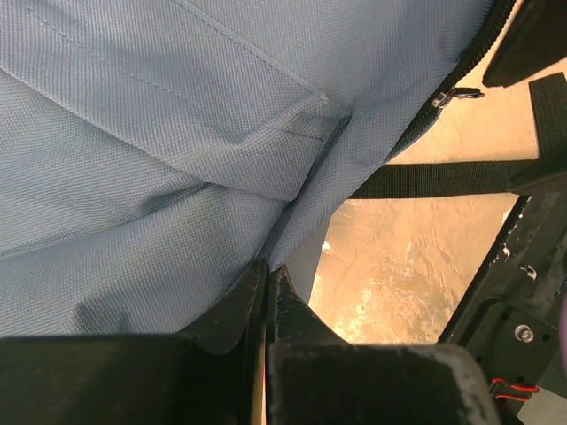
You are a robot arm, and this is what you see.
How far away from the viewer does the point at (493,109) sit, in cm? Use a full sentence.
The range from the camera to the point at (493,109) is 26.1 centimeters.

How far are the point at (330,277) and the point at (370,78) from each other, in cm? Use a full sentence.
The 3D distance between the point at (330,277) and the point at (370,78) comes to 16.9 centimeters.

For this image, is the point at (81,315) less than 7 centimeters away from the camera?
no

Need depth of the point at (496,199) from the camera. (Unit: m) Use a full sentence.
The distance between the lens and the point at (496,199) is 0.271 meters.

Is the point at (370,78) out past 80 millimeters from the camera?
yes

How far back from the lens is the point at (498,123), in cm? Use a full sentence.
Measured from the camera, the point at (498,123) is 26.3 centimeters away.

